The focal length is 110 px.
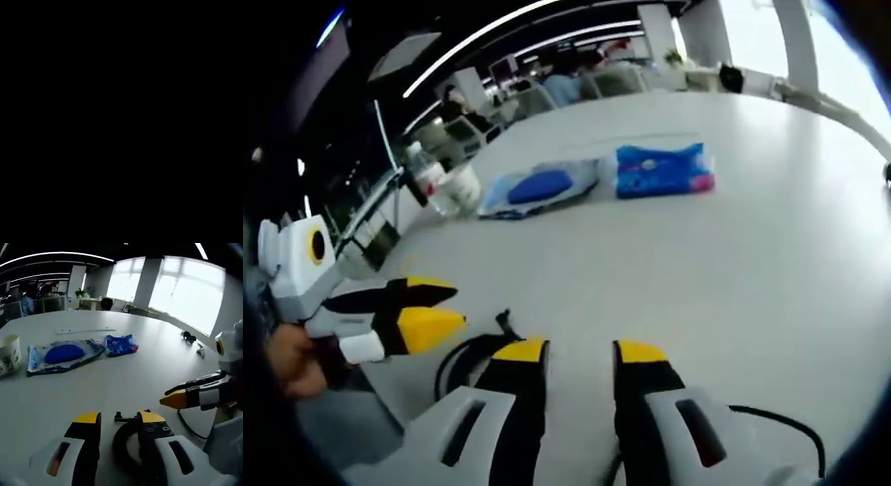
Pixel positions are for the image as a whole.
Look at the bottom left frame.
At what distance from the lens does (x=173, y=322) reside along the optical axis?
7.060 feet

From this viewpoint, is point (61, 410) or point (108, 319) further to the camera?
point (108, 319)

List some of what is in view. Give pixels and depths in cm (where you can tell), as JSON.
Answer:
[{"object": "paper cup", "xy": [9, 351]}, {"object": "black cable coil", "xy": [123, 448]}, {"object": "white power strip", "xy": [82, 330], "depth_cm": 45.1}, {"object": "grey table", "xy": [95, 389], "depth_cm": 20.7}, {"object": "blue tissue packet", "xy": [120, 344], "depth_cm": 36.7}]

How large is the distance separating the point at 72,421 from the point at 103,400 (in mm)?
72

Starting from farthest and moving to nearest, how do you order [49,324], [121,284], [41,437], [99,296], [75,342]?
[99,296], [121,284], [49,324], [75,342], [41,437]

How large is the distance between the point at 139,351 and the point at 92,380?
0.775 ft

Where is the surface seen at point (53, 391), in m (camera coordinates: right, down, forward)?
(-0.132, 0.052, 0.173)

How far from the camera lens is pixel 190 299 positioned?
1.67 meters

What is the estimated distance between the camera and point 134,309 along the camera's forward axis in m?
2.64

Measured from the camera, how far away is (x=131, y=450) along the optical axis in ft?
0.41

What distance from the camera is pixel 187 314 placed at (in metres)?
1.86

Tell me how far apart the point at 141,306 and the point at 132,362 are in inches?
118.65

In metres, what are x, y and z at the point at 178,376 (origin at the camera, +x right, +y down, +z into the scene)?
(0.192, 0.039, 0.326)

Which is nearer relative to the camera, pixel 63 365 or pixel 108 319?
pixel 63 365

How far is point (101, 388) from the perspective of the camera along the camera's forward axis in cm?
21.5

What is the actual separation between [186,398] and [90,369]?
0.21 metres

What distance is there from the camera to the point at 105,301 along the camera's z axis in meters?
2.17

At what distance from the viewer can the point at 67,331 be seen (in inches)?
16.00
